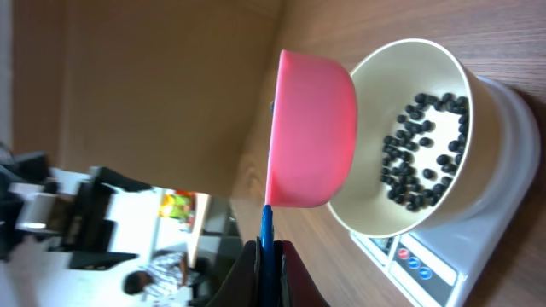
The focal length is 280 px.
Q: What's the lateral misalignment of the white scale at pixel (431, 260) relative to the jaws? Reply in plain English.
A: About 14.8 cm right.
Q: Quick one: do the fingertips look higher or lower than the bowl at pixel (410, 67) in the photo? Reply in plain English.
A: In the photo, the fingertips appear lower than the bowl at pixel (410, 67).
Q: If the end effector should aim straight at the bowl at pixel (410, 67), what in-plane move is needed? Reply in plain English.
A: Correction is 13.1 cm right and 3.7 cm up.
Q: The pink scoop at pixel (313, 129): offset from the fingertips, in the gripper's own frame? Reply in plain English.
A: Move the gripper 1.6 cm right, 3.7 cm up and 2.3 cm forward.
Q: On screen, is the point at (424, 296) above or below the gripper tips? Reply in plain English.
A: The point at (424, 296) appears below the gripper tips in the picture.
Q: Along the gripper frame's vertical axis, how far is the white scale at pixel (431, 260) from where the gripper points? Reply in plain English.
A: Should be 12.5 cm down.
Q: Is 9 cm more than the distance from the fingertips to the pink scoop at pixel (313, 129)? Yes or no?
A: Yes.
